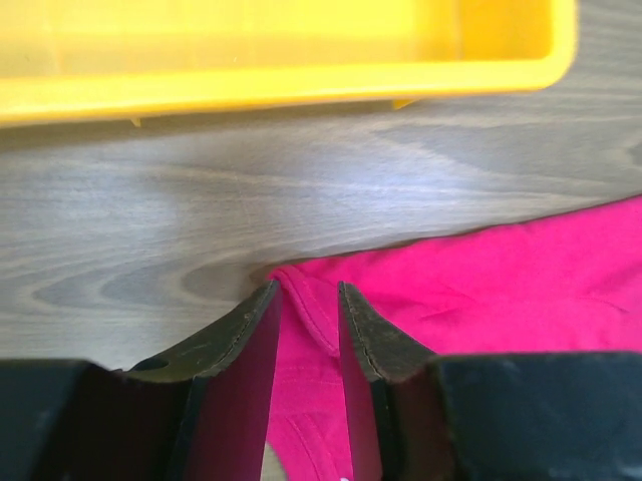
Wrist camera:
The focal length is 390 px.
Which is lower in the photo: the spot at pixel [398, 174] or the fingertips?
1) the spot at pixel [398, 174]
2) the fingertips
2)
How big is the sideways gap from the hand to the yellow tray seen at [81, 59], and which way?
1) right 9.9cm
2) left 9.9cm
2)
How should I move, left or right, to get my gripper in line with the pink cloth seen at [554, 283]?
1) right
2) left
1)
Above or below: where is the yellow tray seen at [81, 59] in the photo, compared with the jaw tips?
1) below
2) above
2)
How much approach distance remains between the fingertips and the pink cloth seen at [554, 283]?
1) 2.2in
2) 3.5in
1)
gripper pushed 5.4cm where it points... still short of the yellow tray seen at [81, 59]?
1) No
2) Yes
2)
